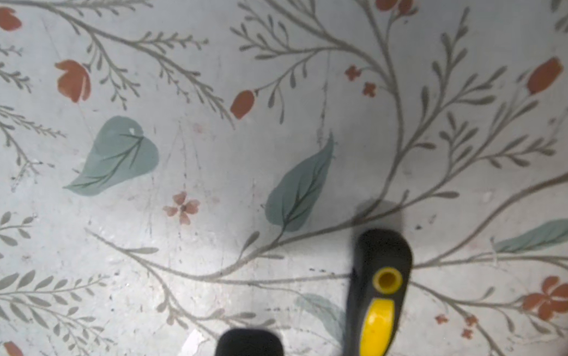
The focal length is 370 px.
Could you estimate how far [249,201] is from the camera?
0.392ft

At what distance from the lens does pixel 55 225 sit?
0.397ft

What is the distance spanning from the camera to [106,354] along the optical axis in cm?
13.4

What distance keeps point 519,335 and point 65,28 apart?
17.6 centimetres

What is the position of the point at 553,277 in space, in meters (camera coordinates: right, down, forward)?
(0.087, 0.031, 0.127)

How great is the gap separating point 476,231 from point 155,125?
10.8 cm

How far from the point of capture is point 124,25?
106 millimetres

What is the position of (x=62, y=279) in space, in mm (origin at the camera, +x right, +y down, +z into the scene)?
(-82, 35, 126)

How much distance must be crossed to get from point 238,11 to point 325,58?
0.092 feet

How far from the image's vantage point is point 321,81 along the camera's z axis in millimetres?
111

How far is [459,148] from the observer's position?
117 millimetres

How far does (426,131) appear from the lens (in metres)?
0.115

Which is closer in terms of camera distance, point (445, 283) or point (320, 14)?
point (320, 14)

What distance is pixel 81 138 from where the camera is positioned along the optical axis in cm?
11.4

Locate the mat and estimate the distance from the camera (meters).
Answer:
(28, 211), 0.120 meters

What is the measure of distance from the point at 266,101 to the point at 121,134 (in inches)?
1.86
